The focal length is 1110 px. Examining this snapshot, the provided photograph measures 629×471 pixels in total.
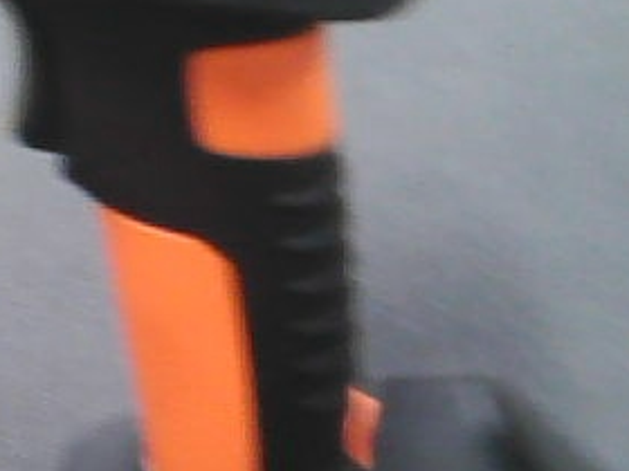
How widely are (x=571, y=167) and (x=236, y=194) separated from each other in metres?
0.21

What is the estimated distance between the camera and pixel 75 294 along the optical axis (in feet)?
1.05

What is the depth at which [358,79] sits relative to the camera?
1.398 feet

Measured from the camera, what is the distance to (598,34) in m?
0.44

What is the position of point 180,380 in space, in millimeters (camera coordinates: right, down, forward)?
(-24, 26, 204)

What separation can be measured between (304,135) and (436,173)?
18.7 cm

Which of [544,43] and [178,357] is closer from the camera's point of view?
[178,357]

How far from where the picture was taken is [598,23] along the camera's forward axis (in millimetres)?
452

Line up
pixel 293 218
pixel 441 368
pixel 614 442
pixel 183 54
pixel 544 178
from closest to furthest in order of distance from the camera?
pixel 183 54, pixel 293 218, pixel 614 442, pixel 441 368, pixel 544 178

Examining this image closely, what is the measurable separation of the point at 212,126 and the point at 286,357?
4.9 centimetres

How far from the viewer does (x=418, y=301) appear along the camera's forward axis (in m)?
0.31

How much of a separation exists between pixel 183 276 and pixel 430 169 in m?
0.19

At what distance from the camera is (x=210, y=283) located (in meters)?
0.19

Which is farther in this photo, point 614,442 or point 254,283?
point 614,442

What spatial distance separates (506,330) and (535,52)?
0.17 meters

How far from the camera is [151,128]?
173 mm

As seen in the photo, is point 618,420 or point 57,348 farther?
point 57,348

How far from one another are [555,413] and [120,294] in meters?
0.12

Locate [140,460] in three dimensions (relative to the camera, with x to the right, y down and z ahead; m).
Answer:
(-0.036, 0.047, 0.232)

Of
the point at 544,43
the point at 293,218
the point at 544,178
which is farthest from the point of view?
the point at 544,43

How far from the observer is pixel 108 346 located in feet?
0.98

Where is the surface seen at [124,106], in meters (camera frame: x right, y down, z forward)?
(-0.029, -0.020, 0.171)

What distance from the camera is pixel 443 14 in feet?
1.55
